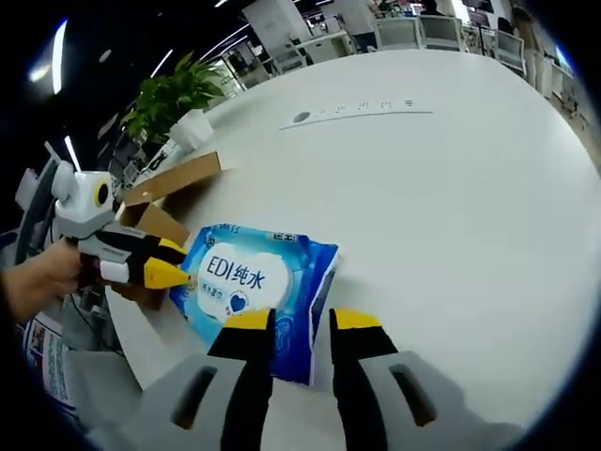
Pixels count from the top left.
Compute the norm of the vector from the point at (161, 291) to the point at (406, 196). Use m.
Answer:
About 0.373 m
Calculate the distance from the point at (185, 234) to the point at (252, 169). Use m.
Answer:
About 0.162 m
How much distance separates the camera from the point at (252, 169)? Use m.
Answer:
About 0.325 m
